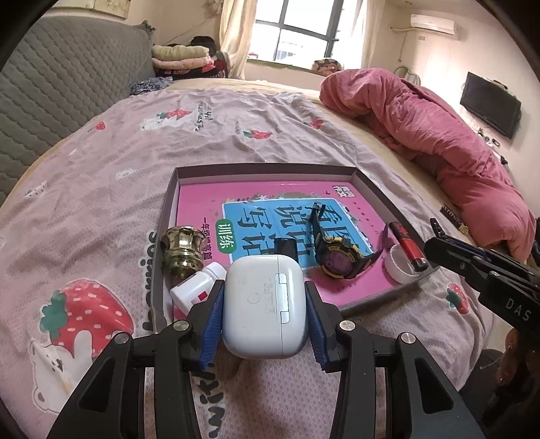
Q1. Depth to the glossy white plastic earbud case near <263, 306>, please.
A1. The depth is 95 millimeters.

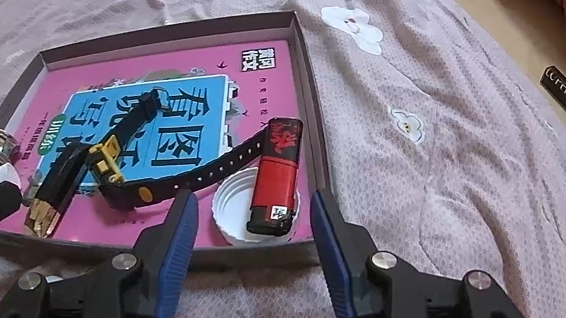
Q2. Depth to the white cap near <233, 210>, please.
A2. The depth is 185 millimeters.

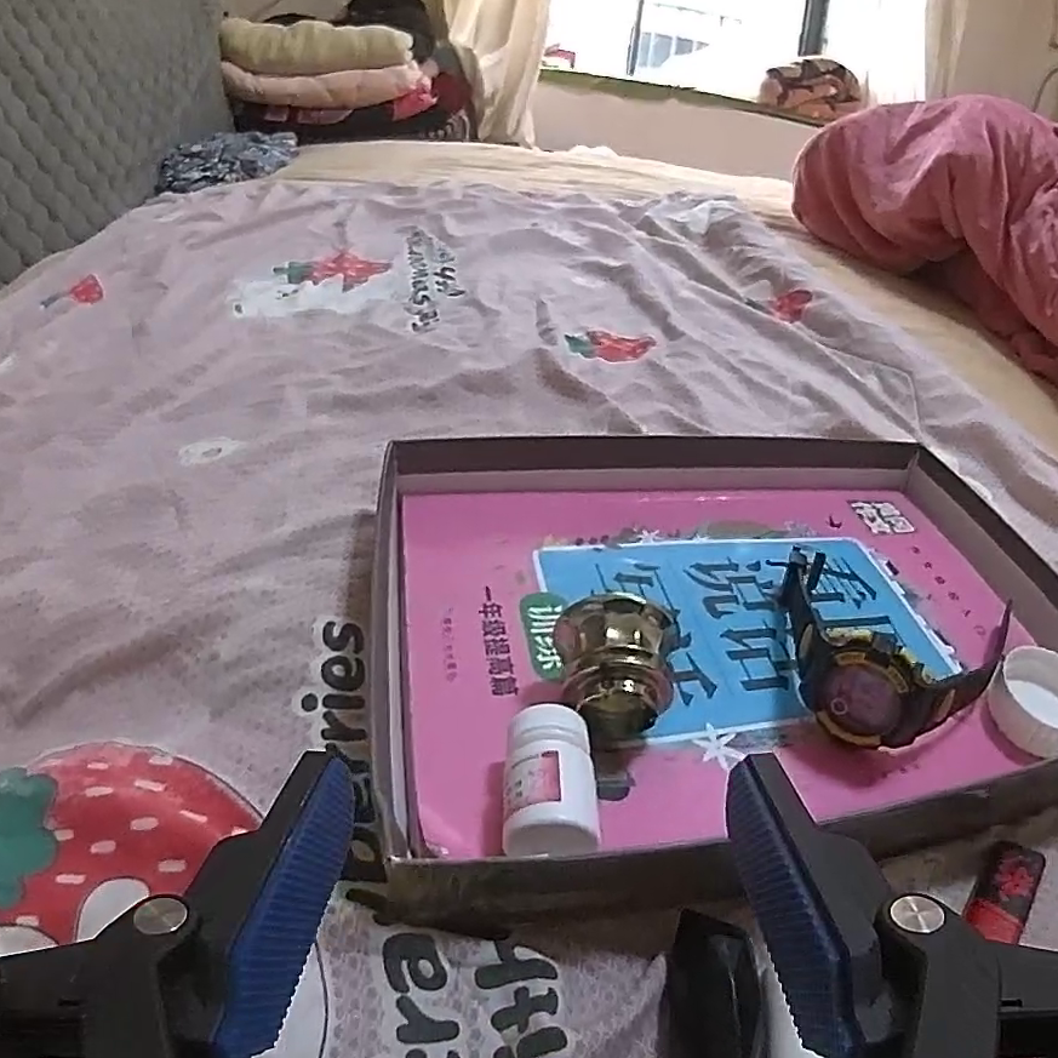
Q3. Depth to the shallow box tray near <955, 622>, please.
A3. The depth is 314 millimeters.

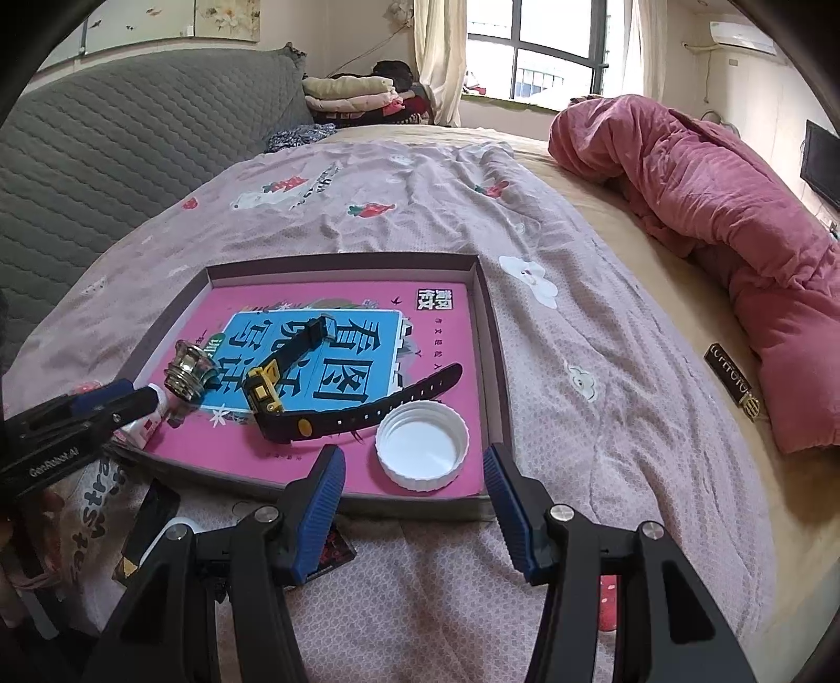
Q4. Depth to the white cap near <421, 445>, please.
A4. The depth is 174 millimeters.

